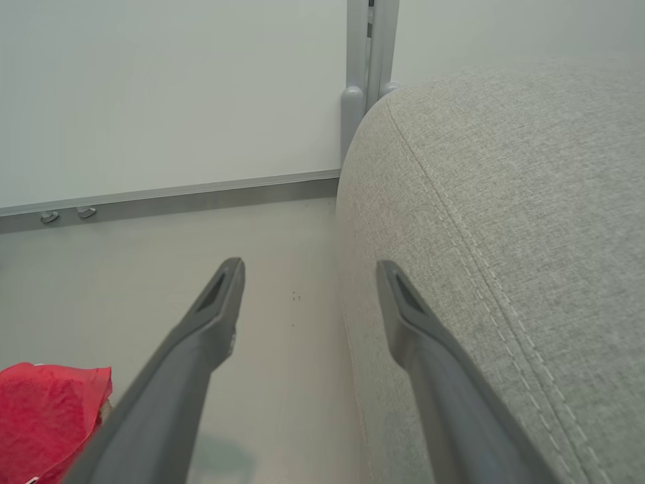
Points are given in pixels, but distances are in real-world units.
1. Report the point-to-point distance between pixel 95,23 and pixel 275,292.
Approximately 18.6 inches.
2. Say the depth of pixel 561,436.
Approximately 4.3 inches.
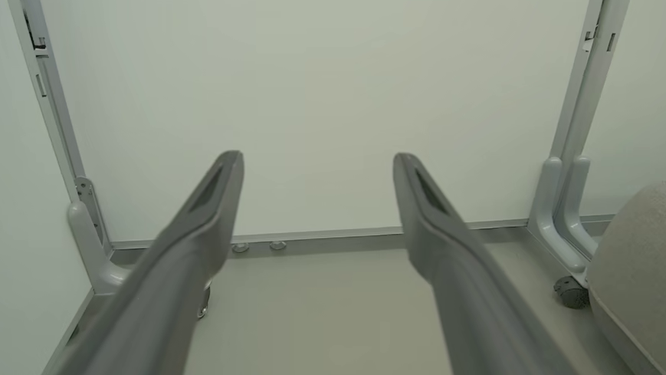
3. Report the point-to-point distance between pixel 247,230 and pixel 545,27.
Approximately 26.9 inches.
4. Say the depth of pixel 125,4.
Approximately 21.0 inches.
